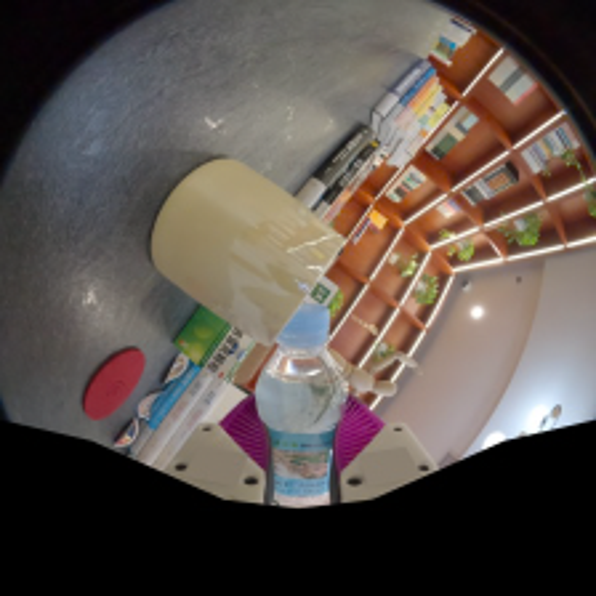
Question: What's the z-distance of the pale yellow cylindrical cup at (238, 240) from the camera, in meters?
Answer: 0.101 meters, roughly.

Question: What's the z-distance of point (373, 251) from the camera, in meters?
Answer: 2.465 meters, roughly.

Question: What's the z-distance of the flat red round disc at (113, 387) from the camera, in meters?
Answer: 0.138 meters, roughly.

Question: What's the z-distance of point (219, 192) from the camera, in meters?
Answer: 0.102 meters, roughly.

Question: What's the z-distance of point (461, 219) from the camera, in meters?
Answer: 1.811 meters, roughly.

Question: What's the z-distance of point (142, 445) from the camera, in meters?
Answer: 0.230 meters, roughly.

